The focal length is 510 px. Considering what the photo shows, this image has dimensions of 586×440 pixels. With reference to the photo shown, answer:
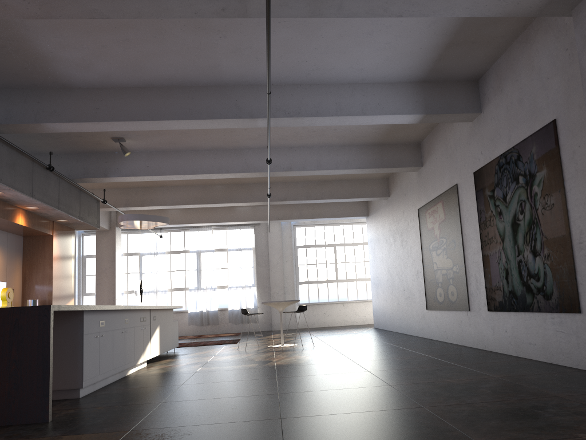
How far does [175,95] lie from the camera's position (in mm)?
7087

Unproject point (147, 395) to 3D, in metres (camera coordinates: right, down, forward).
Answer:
(-1.74, 1.71, 5.29)

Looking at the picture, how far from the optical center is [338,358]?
764cm

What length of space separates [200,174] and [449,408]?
7329 mm

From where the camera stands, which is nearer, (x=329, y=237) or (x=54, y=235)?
(x=54, y=235)

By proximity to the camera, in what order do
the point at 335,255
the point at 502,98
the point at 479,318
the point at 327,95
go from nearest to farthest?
1. the point at 502,98
2. the point at 327,95
3. the point at 479,318
4. the point at 335,255

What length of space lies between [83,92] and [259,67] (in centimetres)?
249

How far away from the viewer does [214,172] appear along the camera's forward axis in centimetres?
994

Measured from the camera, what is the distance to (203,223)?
50.8 ft

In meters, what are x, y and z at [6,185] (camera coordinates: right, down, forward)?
(-4.32, -0.64, 7.11)

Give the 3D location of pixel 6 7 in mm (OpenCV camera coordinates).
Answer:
(-2612, -1891, 4295)

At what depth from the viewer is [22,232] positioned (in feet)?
30.3

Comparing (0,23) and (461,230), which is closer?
(0,23)

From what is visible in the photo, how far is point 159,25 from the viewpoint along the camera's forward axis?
559cm

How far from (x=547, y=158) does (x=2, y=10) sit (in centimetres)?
561

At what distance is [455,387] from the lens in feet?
15.4

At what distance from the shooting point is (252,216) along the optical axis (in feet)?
51.4

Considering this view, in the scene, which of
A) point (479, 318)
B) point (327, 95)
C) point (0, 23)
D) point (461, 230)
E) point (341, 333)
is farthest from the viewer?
point (341, 333)

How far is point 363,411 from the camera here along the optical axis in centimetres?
391

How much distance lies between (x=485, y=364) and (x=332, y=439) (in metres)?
3.58

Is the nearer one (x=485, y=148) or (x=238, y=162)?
(x=485, y=148)

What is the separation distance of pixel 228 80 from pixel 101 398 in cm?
433

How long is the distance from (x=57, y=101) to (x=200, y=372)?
4187 millimetres
